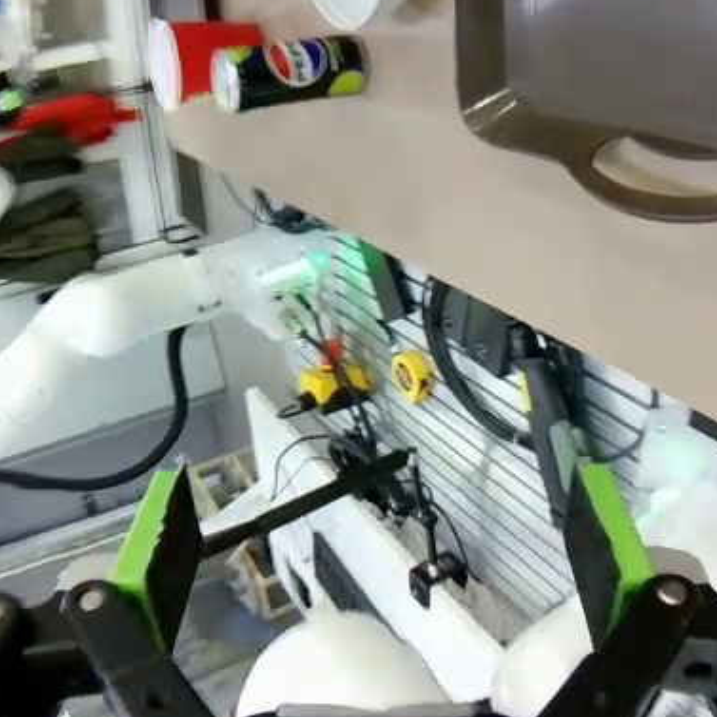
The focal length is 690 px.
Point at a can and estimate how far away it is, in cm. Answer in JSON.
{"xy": [295, 69], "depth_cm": 50.9}
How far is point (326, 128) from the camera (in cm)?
63.0
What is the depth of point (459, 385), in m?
0.801
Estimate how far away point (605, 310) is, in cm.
38.5
